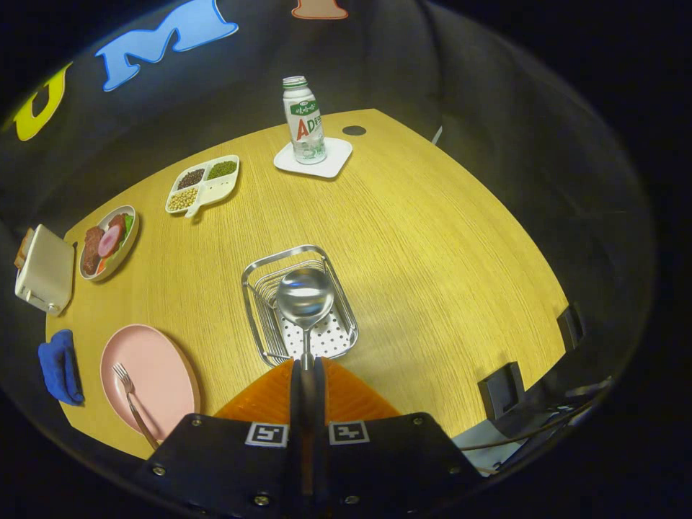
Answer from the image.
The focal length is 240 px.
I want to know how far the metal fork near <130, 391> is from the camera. Around 0.173 m.
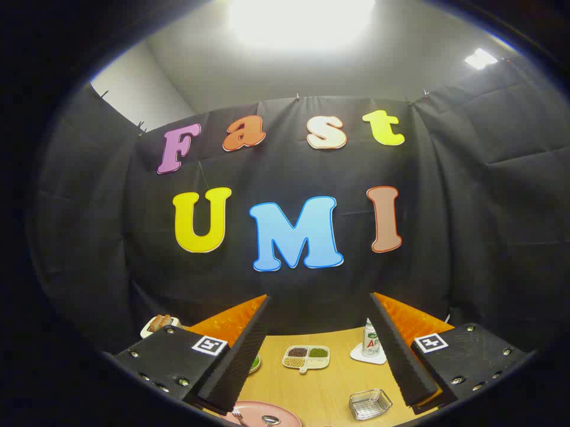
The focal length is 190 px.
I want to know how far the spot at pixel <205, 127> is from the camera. Around 0.865 m.
